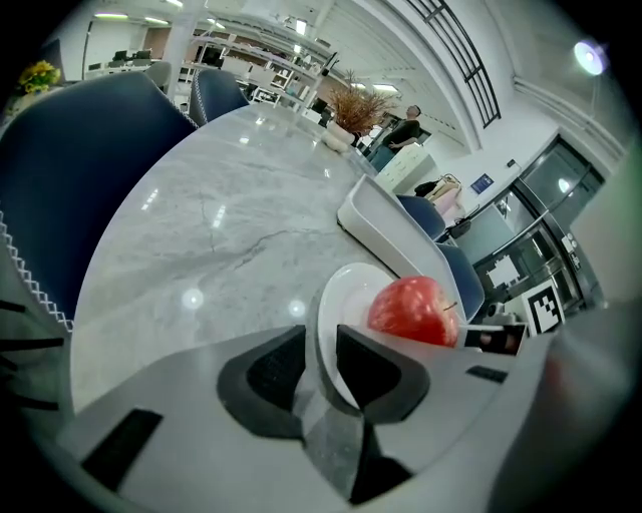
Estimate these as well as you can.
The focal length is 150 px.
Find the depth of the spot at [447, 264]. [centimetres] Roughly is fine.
40 cm
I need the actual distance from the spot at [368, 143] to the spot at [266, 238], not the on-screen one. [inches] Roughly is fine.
247 in
